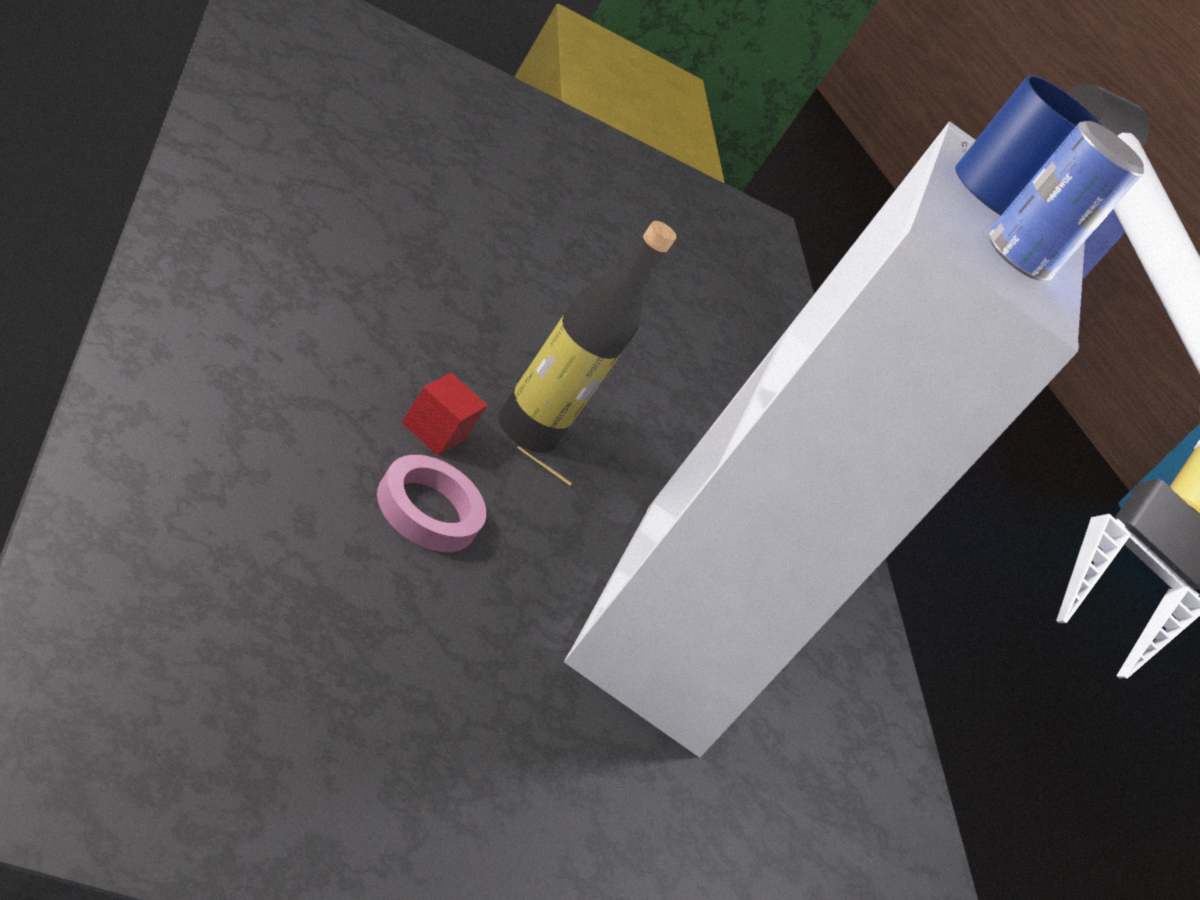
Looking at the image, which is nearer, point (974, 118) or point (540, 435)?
point (540, 435)

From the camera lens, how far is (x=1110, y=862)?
295.9cm

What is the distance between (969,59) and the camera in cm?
487.8

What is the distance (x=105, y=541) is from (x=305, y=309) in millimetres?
465

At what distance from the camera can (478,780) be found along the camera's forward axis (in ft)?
4.40

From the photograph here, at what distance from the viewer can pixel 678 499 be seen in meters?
1.75

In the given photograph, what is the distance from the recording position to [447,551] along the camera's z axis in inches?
60.42

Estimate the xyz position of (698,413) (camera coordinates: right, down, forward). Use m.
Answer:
(0.128, -0.047, 1.990)

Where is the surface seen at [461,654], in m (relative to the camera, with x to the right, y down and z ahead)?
(-0.130, 0.193, 1.442)

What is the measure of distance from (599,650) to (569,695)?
2.05 inches

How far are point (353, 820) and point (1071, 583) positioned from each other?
0.79 metres

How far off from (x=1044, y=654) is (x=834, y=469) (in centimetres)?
225.8

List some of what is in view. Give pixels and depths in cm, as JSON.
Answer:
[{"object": "cube", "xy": [444, 413], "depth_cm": 161.7}, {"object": "bottle", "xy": [582, 348], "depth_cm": 165.1}]

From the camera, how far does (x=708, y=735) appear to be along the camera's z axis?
1.50 meters

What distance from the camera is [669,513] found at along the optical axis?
5.772ft

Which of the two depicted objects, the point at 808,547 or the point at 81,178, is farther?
the point at 81,178

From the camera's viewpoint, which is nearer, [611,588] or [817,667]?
[611,588]

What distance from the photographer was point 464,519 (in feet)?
5.15
